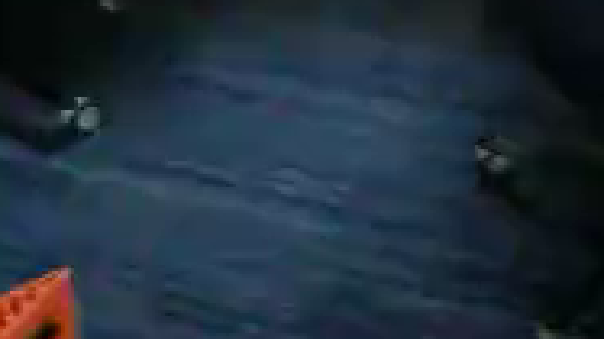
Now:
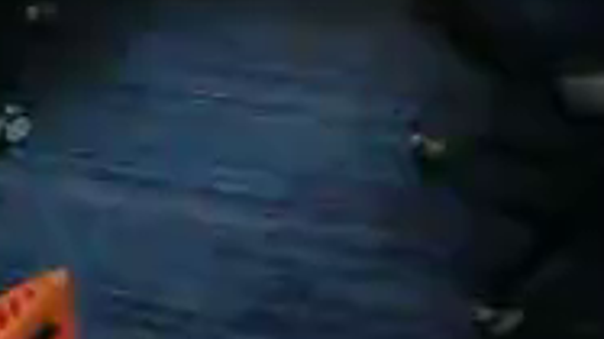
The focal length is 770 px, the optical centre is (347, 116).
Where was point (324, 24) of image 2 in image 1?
[391, 30]
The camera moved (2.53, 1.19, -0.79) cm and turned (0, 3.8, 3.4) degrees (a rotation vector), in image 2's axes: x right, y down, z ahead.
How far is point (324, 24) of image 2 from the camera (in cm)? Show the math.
In image 1: (391, 30)
Lens distortion: small
With the camera's turn undone = (391, 30) rotated by (0, -3.8, -3.4) degrees = (335, 29)
Shift in x = 335 − 324 = 11 px
Pixels from centre = 335 − 347 = -12 px
Depth = (focal length × move right − pixels from centre × move ahead) ÷ shift = (770 × 2.53 − (-12) × (-0.79)) ÷ 11 = (1948.1 − 9.48) ÷ 11 = 1938.62 ÷ 11 = 176.2 cm
